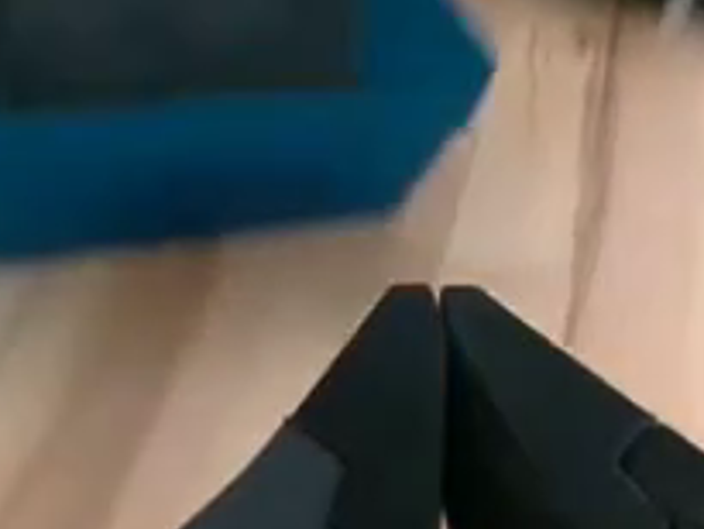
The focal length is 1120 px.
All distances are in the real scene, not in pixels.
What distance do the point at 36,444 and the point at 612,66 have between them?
0.311 meters

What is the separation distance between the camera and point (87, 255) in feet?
1.156

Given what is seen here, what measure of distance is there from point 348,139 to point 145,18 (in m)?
0.073

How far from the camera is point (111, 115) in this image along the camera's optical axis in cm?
29.8

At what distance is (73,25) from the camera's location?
0.332 meters

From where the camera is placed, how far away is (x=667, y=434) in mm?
76

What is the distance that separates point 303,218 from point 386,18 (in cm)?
7.8

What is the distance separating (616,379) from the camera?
37.6 cm

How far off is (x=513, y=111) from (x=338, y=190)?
4.70 inches

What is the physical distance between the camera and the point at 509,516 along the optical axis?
7.7cm

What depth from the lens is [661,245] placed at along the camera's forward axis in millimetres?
425

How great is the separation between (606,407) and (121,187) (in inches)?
10.36

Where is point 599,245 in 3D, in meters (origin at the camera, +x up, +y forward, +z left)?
(0.008, 0.416, -0.092)

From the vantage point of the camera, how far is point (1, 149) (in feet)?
0.973

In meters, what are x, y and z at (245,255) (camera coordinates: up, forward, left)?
(0.004, 0.369, 0.035)

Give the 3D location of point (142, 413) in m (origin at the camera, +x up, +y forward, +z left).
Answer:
(-0.042, 0.320, 0.060)

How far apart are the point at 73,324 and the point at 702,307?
224 mm

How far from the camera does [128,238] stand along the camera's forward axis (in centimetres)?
35.3
